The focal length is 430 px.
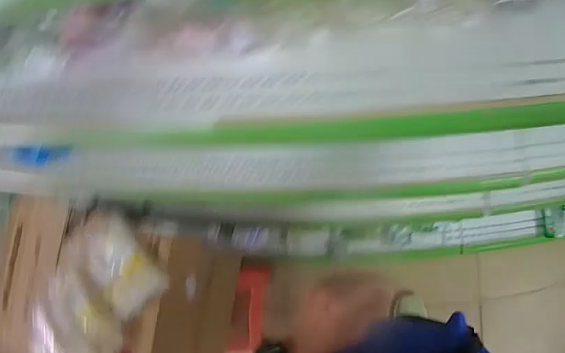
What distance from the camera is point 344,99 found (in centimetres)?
47.5

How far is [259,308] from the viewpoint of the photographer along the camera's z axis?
153.7cm

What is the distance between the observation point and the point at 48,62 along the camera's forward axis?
1.893ft

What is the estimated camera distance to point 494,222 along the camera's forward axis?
136.2cm

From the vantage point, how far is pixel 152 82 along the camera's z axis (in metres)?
0.527
